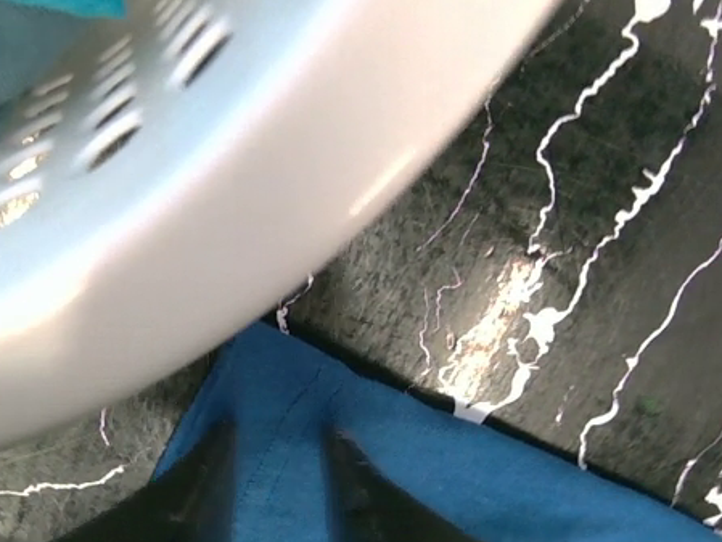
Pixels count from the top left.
Left of the end effector or right of it, where's the blue cloth near (x=512, y=494)?
Options: left | right
right

Are my fingertips within 0.06 m of the white basket near (x=222, y=135)?
Options: No | Yes
No

